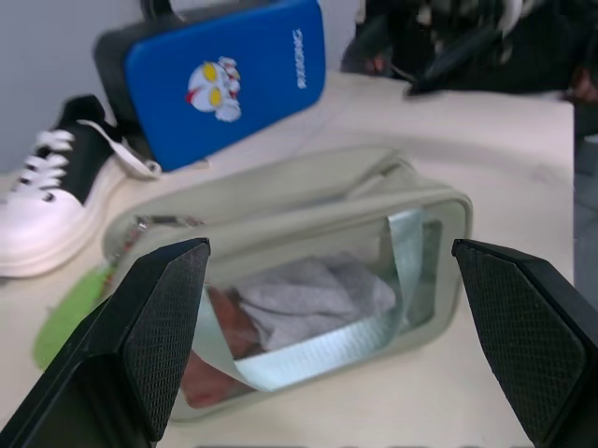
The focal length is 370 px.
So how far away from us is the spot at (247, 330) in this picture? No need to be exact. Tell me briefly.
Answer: 9 inches from the camera.
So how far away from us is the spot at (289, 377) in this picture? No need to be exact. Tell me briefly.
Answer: 10 inches from the camera.
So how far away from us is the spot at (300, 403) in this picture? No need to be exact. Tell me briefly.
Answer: 11 inches from the camera.
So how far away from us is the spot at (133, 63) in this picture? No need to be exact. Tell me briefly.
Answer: 17 inches from the camera.
